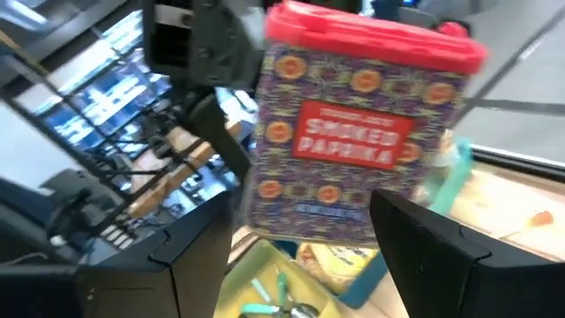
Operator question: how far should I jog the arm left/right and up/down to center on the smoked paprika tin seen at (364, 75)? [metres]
Right 0.013 m, then up 0.049 m.

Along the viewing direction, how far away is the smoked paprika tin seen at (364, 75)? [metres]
Approx. 0.082 m.

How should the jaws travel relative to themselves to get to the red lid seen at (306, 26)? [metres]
Left 0.004 m, then up 0.061 m, then back 0.011 m.

